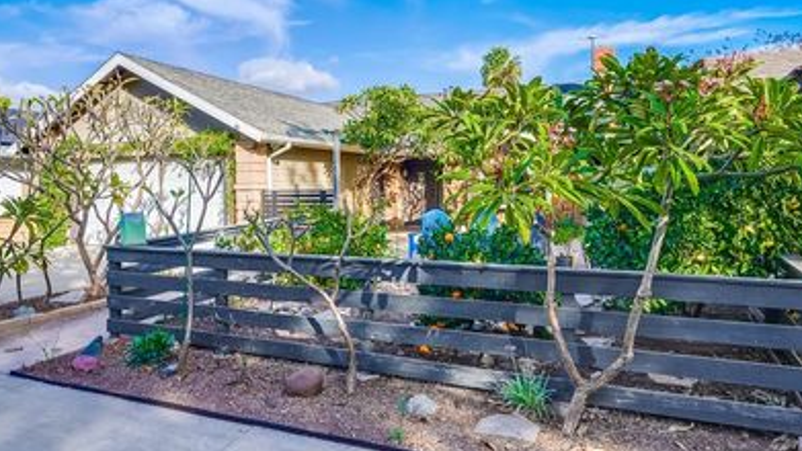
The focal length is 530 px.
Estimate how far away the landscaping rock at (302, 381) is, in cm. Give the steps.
Endpoints: (283, 382), (325, 382)
Actual size ≈ 30.7 cm
Apparent size = 325 - 283 = 42 px
Distance from the camera = focal length × actual size / apparent size = 530 × 30.7 / 42 = 387.4 cm
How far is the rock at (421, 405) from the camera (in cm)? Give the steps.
Endpoints: (403, 406), (438, 406)
Actual size ≈ 23.8 cm
Apparent size = 438 - 403 = 35 px
Distance from the camera = focal length × actual size / apparent size = 530 × 23.8 / 35 = 360.4 cm
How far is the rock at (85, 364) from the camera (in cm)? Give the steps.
Endpoints: (71, 362), (99, 364)
Actual size ≈ 24.1 cm
Apparent size = √((99 - 71)² + (364 - 362)²) = 28 px
Distance from the camera = focal length × actual size / apparent size = 530 × 24.1 / 28 = 456.2 cm
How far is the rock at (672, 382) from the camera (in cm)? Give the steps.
Endpoints: (648, 378), (696, 384)
Actual size ≈ 35.0 cm
Apparent size = √((696 - 648)² + (384 - 378)²) = 48 px
Distance from the camera = focal length × actual size / apparent size = 530 × 35.0 / 48 = 386.5 cm
